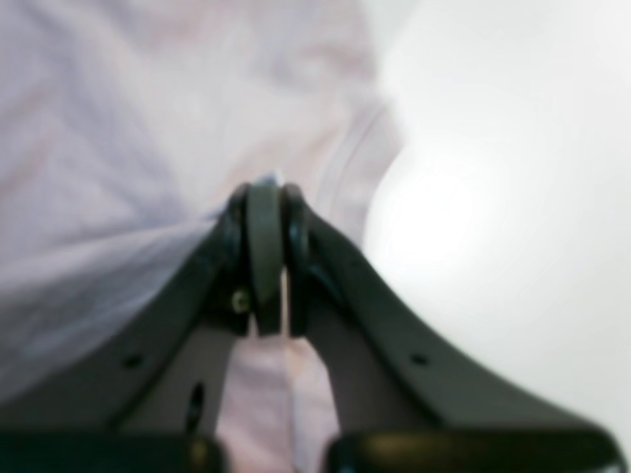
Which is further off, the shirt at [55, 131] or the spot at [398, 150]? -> spot at [398, 150]
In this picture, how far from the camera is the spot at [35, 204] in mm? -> 159
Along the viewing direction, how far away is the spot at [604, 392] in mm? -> 229
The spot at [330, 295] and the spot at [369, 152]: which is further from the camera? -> spot at [369, 152]
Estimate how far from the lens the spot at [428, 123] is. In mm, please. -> 207
